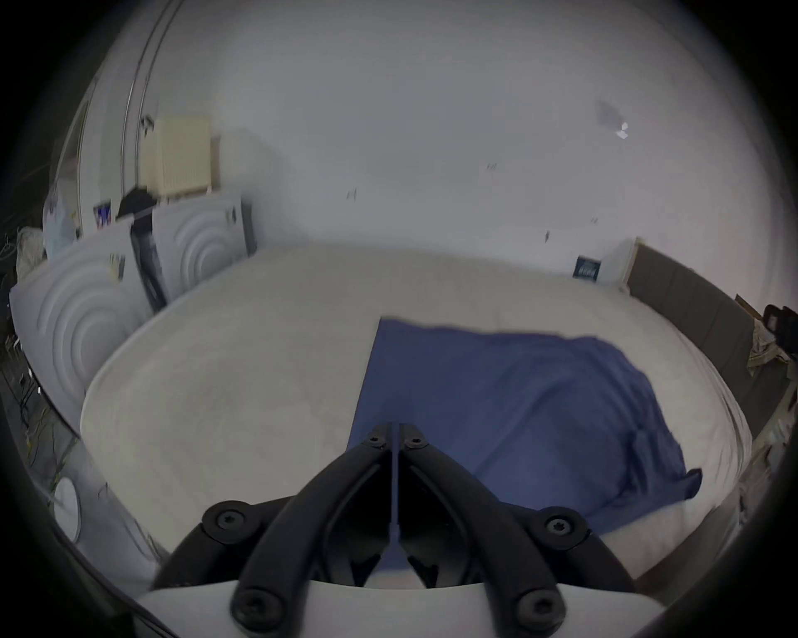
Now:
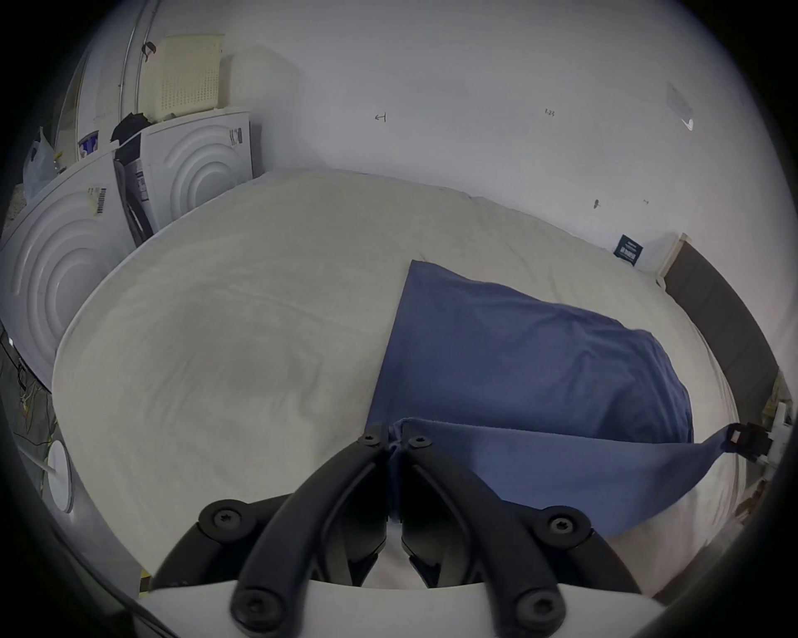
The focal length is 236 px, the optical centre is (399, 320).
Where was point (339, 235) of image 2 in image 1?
[327, 305]
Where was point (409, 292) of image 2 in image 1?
[379, 342]
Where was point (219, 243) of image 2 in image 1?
[234, 314]
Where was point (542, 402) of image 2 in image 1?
[480, 403]
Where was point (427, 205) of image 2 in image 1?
[394, 271]
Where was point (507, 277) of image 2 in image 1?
[456, 320]
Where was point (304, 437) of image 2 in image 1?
[315, 435]
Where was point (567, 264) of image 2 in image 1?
[516, 298]
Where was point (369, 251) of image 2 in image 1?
[350, 315]
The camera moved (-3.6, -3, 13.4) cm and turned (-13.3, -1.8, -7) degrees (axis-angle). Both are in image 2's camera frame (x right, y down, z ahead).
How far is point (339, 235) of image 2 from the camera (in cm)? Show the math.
In image 1: (327, 305)
Lens distortion: small
Without the rotation = (327, 305) rotated by (13.3, 1.8, 7) degrees = (338, 240)
Shift in y = 240 - 235 = 5 px, too small to triangulate
Depth by eye ~ 41.2 cm
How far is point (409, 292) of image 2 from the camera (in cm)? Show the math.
In image 1: (379, 342)
Lens distortion: small
Without the rotation = (379, 342) rotated by (13.3, 1.8, 7) degrees = (387, 285)
Shift in x = 387 - 409 = -22 px
Pixels from centre = 387 - 399 = -12 px
Depth = (focal length * move right - pixels from centre * move ahead) / shift = (236 * (-3.6) - (-12) * 13.4) / (-22) = (-849.6 - (-160.8)) / (-22) = -688.8 / (-22) = 31.3 cm
